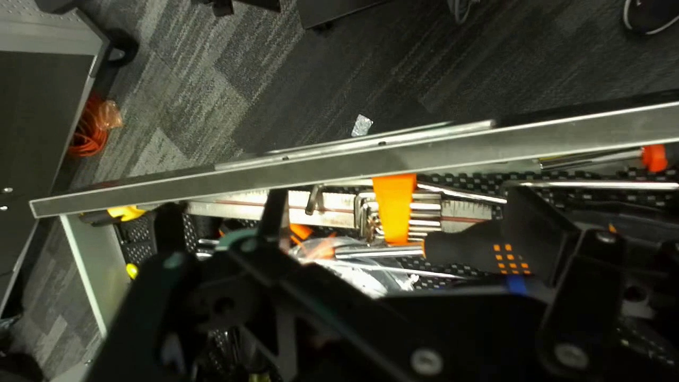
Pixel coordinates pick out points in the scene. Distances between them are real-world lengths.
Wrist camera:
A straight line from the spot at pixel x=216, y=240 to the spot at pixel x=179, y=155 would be 1.229 meters long.
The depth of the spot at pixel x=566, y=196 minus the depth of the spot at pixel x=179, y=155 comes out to -1.224 meters.
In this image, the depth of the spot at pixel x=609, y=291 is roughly 0.083 meters.
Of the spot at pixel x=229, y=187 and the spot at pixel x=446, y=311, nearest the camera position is the spot at pixel x=446, y=311.
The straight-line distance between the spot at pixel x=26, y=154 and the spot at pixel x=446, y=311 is 1.659 meters.
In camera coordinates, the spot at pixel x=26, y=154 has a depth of 1.325 meters.
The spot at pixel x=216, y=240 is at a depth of 0.362 meters.
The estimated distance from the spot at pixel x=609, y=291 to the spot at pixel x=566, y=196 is 0.188 meters.
